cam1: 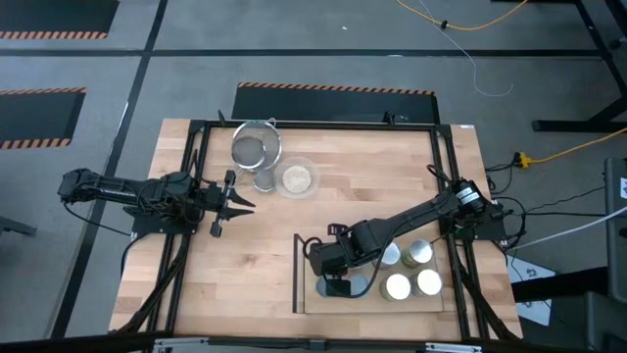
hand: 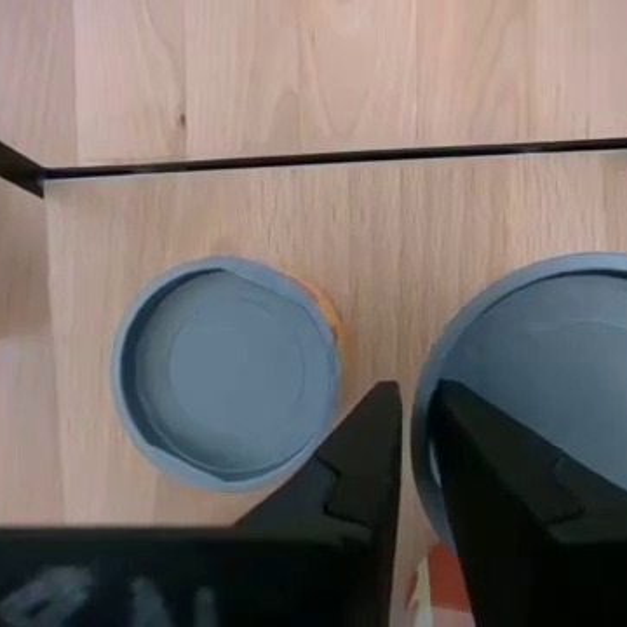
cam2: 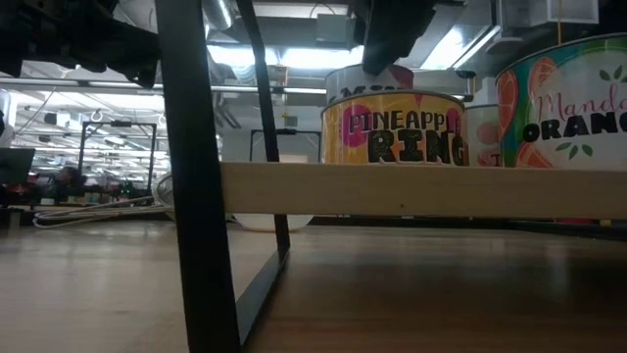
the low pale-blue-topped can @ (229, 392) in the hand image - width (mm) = 61
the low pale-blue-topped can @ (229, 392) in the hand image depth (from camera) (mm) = 153
